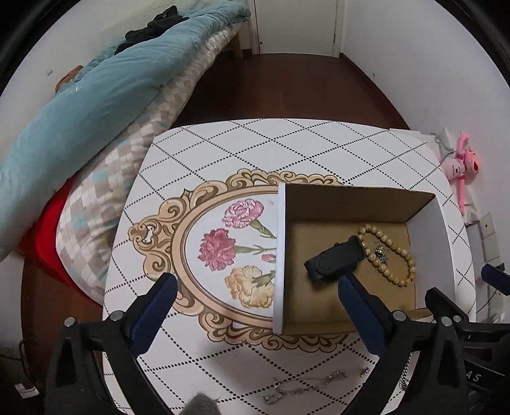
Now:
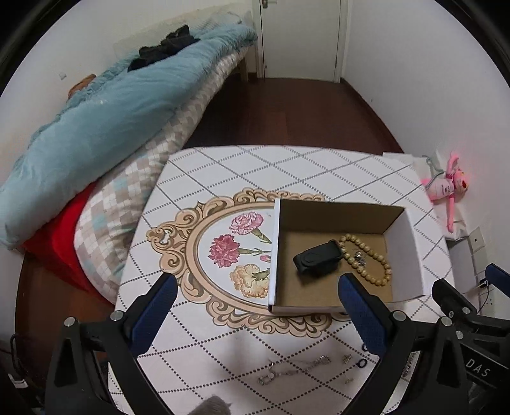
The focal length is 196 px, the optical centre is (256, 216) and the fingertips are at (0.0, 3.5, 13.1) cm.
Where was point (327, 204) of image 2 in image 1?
[343, 189]
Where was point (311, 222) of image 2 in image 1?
[325, 212]
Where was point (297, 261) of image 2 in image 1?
[311, 266]
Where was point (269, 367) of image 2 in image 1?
[275, 387]
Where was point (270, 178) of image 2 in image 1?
[270, 156]
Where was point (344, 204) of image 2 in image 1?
[363, 189]
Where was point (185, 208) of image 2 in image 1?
[169, 198]
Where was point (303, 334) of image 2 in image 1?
[315, 348]
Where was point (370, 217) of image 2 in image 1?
[393, 203]
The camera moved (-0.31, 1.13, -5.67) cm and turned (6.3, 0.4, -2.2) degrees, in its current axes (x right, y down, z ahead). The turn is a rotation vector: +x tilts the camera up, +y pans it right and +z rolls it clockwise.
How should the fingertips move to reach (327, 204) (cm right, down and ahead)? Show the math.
Same point in image 1: (343, 189)
Lens distortion: too large to triangulate
Depth ≈ 22.0 cm
Right of the camera ≈ 8.4 cm
Down from the camera ≈ -1.4 cm
Offset = (right, down, depth) - fingertips = (8.4, -1.4, 22.0) - (0.0, 3.5, 13.1) = (8.4, -4.9, 8.9) cm
Would closing now pinch that exact spot? no
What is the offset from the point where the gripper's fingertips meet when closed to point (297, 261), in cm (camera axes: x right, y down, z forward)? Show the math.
Same point in image 1: (311, 266)
Lens distortion: small
With the camera's turn undone = (311, 266) rotated by (-6.3, -0.4, 2.2) degrees = (309, 292)
Parallax in y = 292 - 261 = 31 px
Pixels from centre = 292 - 216 = 76 px
Depth = (focal length * move down - pixels from centre * move ahead) / parallax = (196 * 1.13 - 76 * (-5.67)) / 31 = (221.48 - (-430.92)) / 31 = 652.4 / 31 = 21.0 cm
Right of the camera ≈ 4.6 cm
Down from the camera ≈ 4.9 cm
Offset = (right, down, depth) - fingertips = (4.6, 4.9, 21.0) - (0.0, 3.5, 13.1) = (4.6, 1.4, 7.9) cm
Would closing now pinch that exact spot? no
